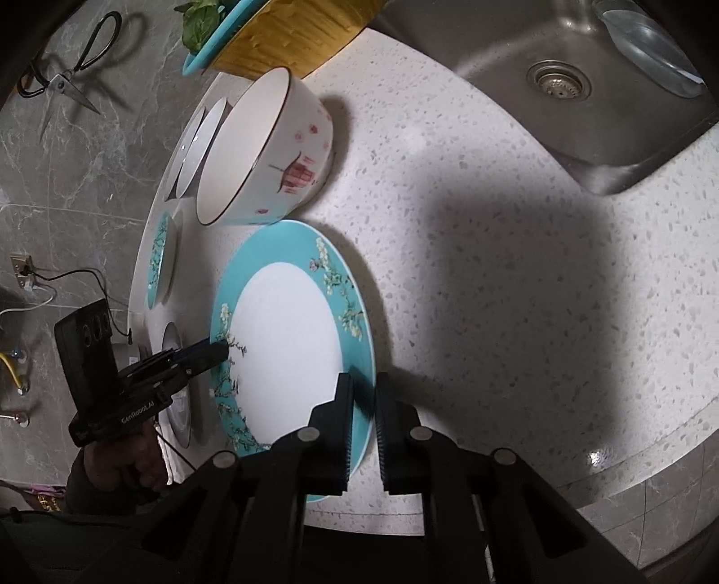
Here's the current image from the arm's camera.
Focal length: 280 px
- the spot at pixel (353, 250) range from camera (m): 0.143
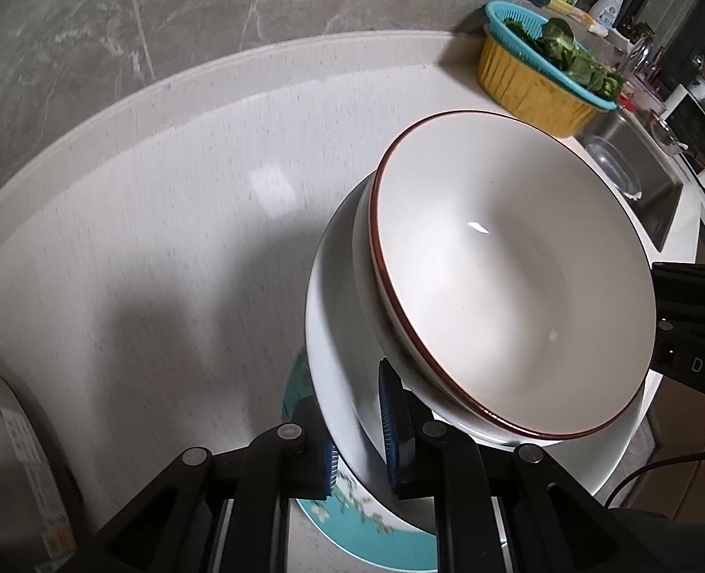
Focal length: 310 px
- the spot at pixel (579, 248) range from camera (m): 0.126
